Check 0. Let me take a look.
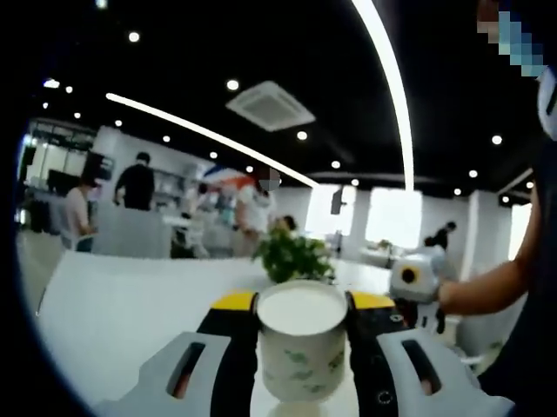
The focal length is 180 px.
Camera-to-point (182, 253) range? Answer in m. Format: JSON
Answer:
{"estimate_m": 2.34}
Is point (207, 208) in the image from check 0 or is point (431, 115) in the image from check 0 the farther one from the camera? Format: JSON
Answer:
{"estimate": "point (207, 208) in the image from check 0"}
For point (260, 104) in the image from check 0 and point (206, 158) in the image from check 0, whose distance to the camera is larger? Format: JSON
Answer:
{"estimate": "point (206, 158) in the image from check 0"}
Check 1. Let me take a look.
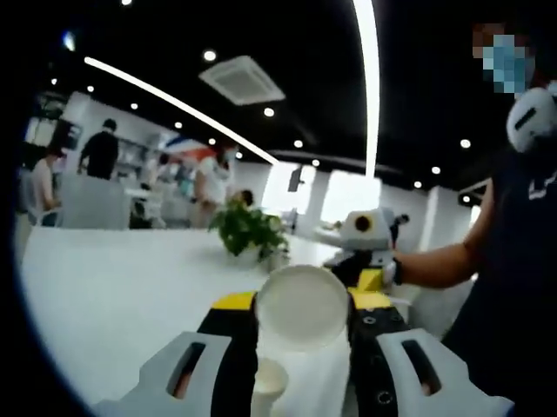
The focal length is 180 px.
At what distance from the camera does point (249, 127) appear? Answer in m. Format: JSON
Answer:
{"estimate_m": 4.34}
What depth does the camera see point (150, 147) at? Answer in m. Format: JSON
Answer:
{"estimate_m": 3.51}
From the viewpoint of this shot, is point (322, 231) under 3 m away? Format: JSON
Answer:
{"estimate": false}
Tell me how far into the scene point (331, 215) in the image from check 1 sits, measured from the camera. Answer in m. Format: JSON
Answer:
{"estimate_m": 5.78}
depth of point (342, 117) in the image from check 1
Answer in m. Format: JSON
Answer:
{"estimate_m": 2.94}
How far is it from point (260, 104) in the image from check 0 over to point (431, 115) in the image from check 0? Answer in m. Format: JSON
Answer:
{"estimate_m": 2.46}
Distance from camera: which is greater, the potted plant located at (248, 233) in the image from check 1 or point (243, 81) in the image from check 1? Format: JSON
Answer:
{"estimate": "point (243, 81) in the image from check 1"}
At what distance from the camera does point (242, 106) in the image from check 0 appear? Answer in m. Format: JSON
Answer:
{"estimate_m": 2.14}
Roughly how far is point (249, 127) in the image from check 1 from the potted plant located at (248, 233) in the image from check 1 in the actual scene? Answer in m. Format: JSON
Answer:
{"estimate_m": 4.37}
